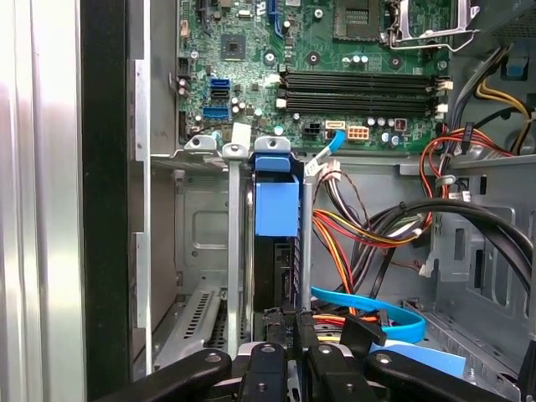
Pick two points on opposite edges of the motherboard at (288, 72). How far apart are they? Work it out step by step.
True size ≈ 23.7 cm
Opposite edges: (178, 69), (447, 77)
Size in the image = √((447 - 178)² + (77 - 69)²) = 269 px
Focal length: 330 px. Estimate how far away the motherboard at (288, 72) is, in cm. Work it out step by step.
Depth = focal length · true size / size in the image = 330 · 23.7 / 269 = 29.1 cm
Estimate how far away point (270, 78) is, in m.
0.279
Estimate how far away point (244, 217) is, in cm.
17.1
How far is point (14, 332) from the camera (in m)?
0.319
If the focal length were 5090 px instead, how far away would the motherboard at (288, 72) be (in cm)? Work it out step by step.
Depth = focal length · true size / size in the image = 5090 · 23.7 / 269 = 448.4 cm
